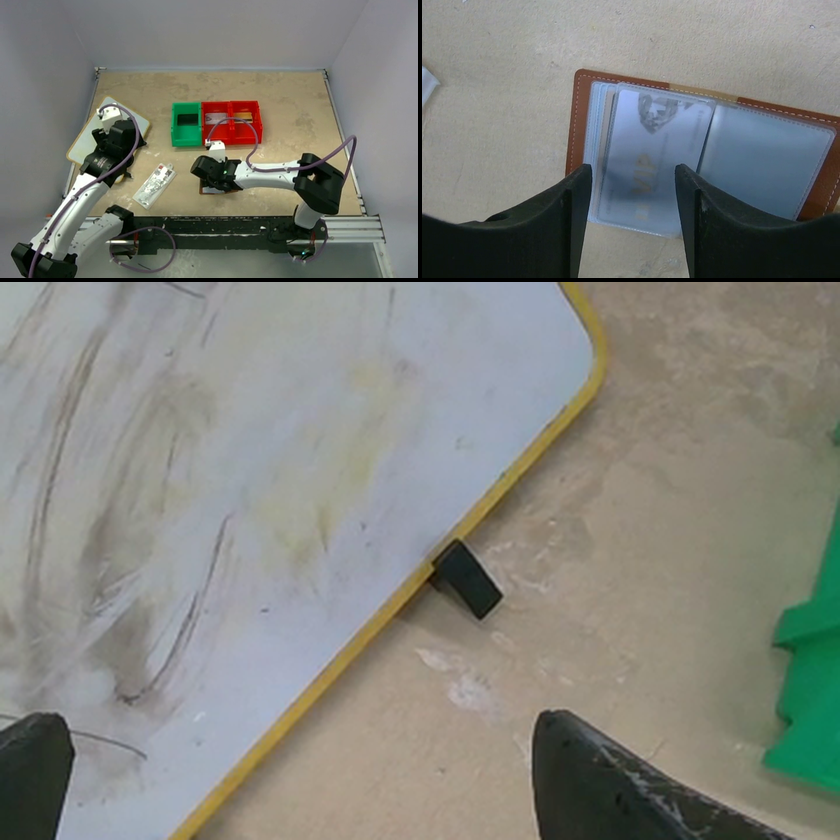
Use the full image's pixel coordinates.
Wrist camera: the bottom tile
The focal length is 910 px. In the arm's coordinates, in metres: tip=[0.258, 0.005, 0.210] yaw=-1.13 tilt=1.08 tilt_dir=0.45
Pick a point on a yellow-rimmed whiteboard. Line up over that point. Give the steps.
Yellow-rimmed whiteboard: pixel (58, 413)
Spot straight below the gripper: (323, 778)
Offset right in the picture ~ -0.075 m
Offset up in the picture ~ 0.099 m
Picture right, in the arm's axes = (cos(yaw), sin(yaw)) = (cos(-1.13), sin(-1.13)) = (0.427, -0.904)
Picture up, in the arm's axes = (-sin(yaw), cos(yaw)) = (0.904, 0.427)
Move = offset right * picture right + offset up * picture up = -0.075 * (0.427, -0.904) + 0.099 * (0.904, 0.427) = (0.057, 0.110) m
Target = tip + move = (0.258, 0.005) + (0.057, 0.110) = (0.315, 0.115) m
Length of the move = sqrt(0.057**2 + 0.110**2) = 0.124 m
Lined up before moving (within 0.02 m)? 0.124 >= 0.02, so no
